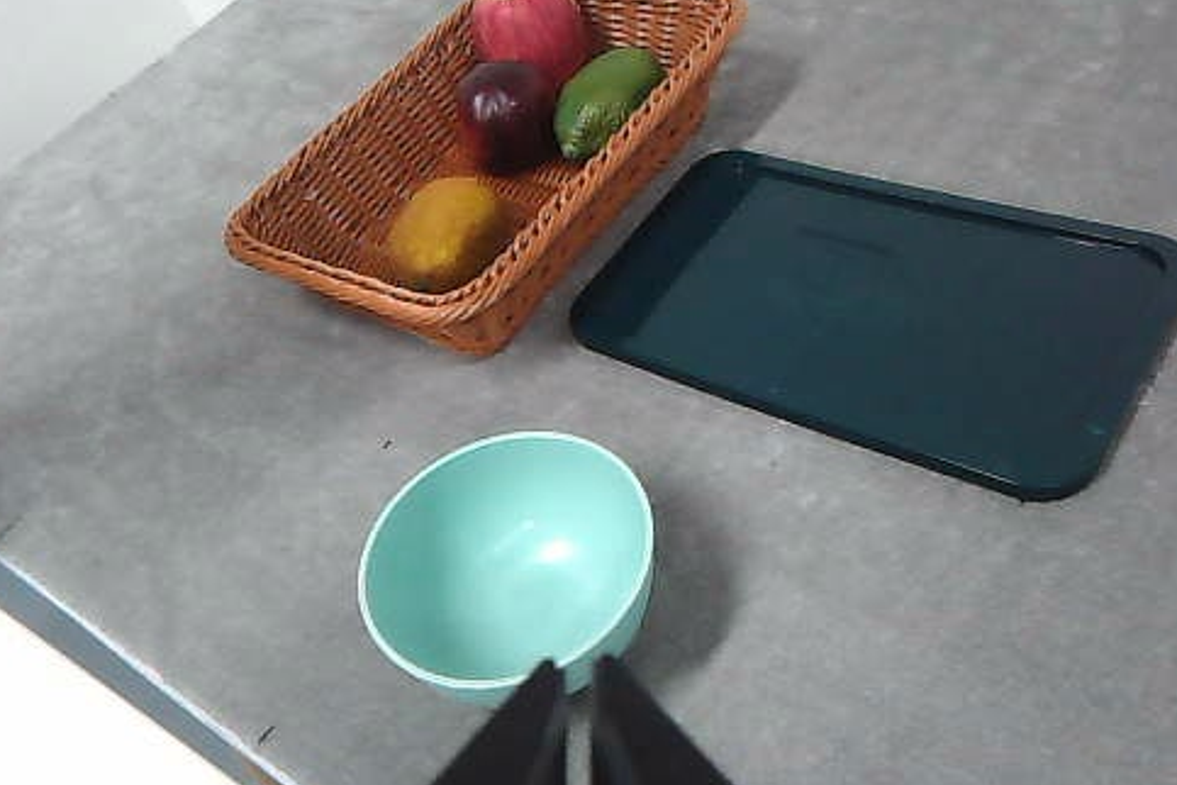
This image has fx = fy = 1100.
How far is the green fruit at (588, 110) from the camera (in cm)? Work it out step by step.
Actual size ≈ 7.5 cm
Endpoints: (558, 145), (644, 49)
Size in the image = √((644 − 558)² + (145 − 49)²) = 129 px
Distance = focal length × actual size ÷ size in the image = 1100 × 7.5 ÷ 129 = 64.0 cm
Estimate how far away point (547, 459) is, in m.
0.465
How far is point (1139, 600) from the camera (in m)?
0.411
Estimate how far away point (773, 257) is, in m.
0.575
